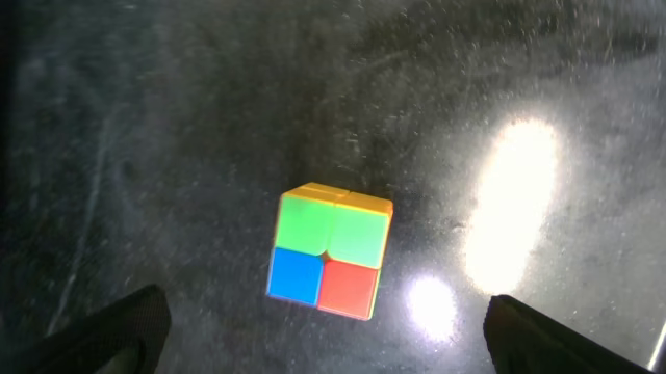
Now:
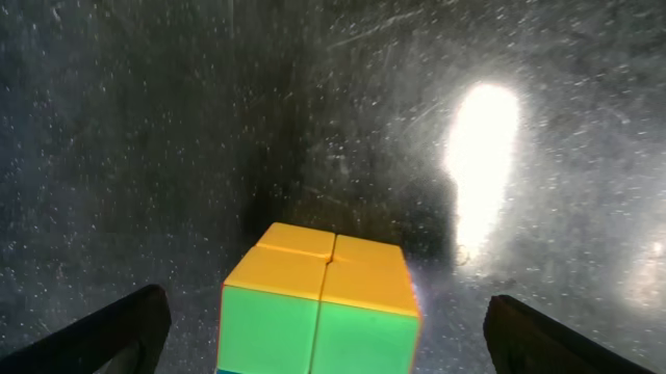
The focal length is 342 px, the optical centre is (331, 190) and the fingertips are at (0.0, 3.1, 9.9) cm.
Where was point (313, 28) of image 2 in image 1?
[340, 61]
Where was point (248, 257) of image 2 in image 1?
[295, 189]
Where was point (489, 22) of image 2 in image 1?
[449, 58]
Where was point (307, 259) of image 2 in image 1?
[330, 194]
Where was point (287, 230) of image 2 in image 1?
[319, 185]
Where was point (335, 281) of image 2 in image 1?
[344, 200]
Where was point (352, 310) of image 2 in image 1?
[353, 212]
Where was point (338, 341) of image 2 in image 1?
[345, 228]
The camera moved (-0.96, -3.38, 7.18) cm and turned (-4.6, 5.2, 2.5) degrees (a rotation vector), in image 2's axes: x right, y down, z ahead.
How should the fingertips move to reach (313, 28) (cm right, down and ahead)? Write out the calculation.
Match in image 1: (340, 61)
Lens distortion: small, but the shift is too small to rely on once the turn is undone
Depth by eye ≈ 12.4 cm
Right of the camera = (x − centre x) × depth ÷ focal length = (313 − 331) × 12.4 ÷ 342 = -0.7 cm
Down from the camera = (y − centre y) × depth ÷ focal length = (28 − 190) × 12.4 ÷ 342 = -5.9 cm
From the fingertips = (right, down, depth) − fingertips = (-0.7, -5.9, 12.4) − (0.0, 3.1, 9.9) = (-0.7, -9.0, 2.5) cm
If I closed now, would that point be between the fingertips? no
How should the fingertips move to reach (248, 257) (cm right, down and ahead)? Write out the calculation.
Match in image 1: (295, 189)
Lens distortion: small
Corrected for the turn = (295, 189) rotated by (4.6, -5.2, -2.5) degrees = (262, 164)
Shift in y = 164 − 257 = -93 px
Pixels from centre = 164 − 190 = -26 px
Depth = (focal length × move down − pixels from centre × move ahead) ÷ shift = (342 × (-3.38) − (-26) × 7.18) ÷ (-93) = (-1155.96 − (-186.68)) ÷ (-93) = -969.28 ÷ (-93) = 10.4 cm
Right of the camera = (x − centre x) × depth ÷ focal length = (248 − 331) × 10.4 ÷ 342 = -2.5 cm
Down from the camera = (y − centre y) × depth ÷ focal length = (257 − 190) × 10.4 ÷ 342 = 2.0 cm
From the fingertips = (right, down, depth) − fingertips = (-2.5, 2.0, 10.4) − (0.0, 3.1, 9.9) = (-2.5, -1.1, 0.5) cm
If I closed now, would that point be between the fingertips? maybe
